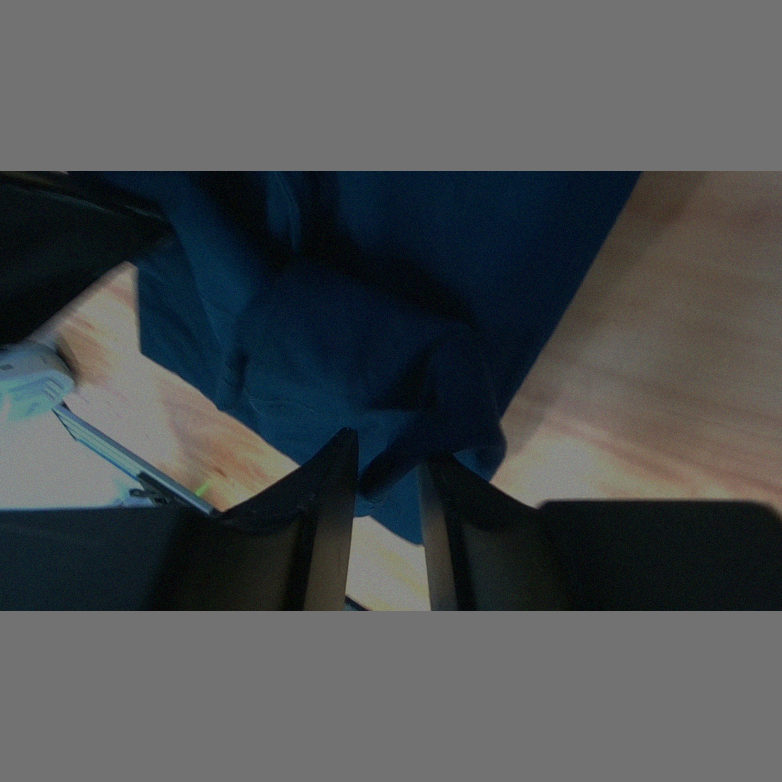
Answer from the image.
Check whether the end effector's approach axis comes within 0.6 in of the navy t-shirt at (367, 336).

Nope

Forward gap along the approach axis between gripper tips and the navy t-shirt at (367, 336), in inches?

0.7

